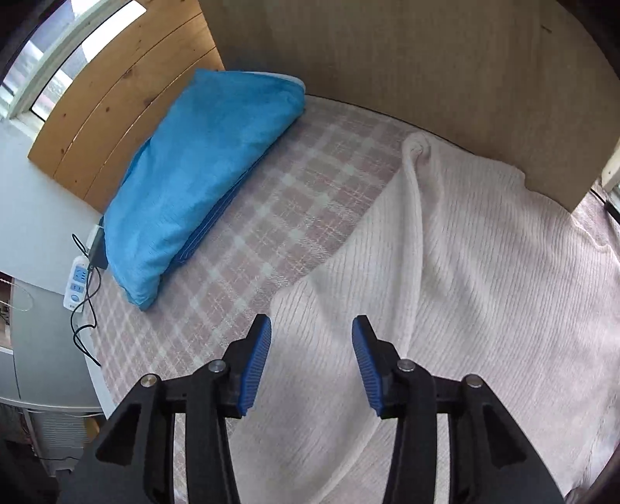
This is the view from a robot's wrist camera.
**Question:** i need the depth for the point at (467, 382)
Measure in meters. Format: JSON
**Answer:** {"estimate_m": 0.063}

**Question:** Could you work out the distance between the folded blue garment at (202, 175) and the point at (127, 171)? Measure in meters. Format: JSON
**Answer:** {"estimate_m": 0.204}

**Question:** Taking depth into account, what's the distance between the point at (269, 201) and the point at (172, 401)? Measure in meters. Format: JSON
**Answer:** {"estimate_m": 0.181}

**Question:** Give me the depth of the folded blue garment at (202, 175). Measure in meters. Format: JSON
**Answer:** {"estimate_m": 0.202}

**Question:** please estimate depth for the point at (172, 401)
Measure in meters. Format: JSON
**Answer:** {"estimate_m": 0.063}

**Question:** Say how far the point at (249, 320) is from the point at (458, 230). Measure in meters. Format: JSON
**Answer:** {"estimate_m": 0.173}

